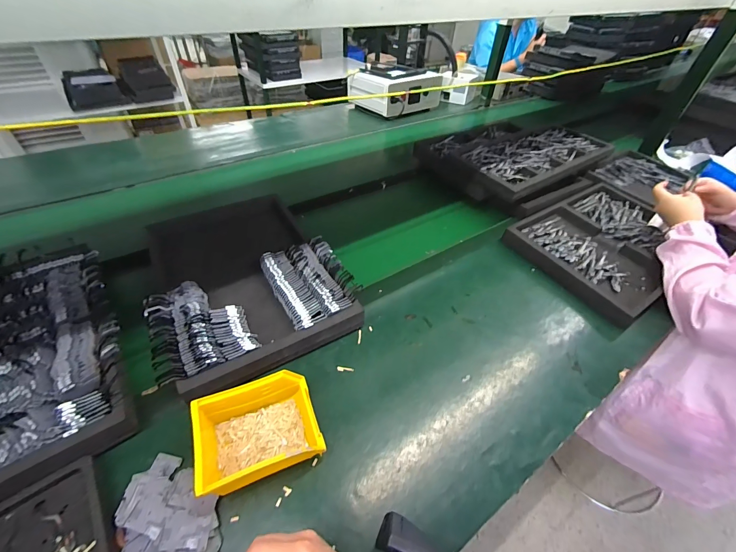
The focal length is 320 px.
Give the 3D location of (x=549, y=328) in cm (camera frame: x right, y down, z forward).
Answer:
(34.5, 10.0, 59.9)

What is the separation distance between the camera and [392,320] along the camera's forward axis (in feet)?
1.95

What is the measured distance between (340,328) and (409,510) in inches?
10.56

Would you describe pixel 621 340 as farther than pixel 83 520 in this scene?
Yes

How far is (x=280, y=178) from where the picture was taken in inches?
43.51

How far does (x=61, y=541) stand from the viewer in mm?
358

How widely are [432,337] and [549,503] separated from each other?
31.32 inches

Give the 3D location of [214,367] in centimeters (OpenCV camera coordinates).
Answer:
(-22.7, 13.6, 46.5)

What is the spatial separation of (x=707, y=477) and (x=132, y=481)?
1006mm

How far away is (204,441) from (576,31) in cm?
291.8

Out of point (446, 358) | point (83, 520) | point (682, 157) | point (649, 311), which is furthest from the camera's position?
point (682, 157)

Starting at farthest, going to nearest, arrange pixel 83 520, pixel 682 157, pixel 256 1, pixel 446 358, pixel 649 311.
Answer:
1. pixel 682 157
2. pixel 649 311
3. pixel 446 358
4. pixel 83 520
5. pixel 256 1

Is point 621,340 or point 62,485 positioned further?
point 621,340

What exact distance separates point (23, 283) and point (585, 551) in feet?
4.97

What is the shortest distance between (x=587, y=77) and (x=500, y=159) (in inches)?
47.58

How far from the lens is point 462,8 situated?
38.3cm

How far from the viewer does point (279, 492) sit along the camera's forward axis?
0.40 meters

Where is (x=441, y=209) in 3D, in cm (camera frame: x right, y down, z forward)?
(20.1, -18.1, 85.7)

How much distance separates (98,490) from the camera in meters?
0.39

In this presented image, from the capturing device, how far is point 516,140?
94.4 cm

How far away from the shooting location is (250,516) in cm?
38.3

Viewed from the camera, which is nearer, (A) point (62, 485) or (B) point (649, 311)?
(A) point (62, 485)

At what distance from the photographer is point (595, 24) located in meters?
1.94
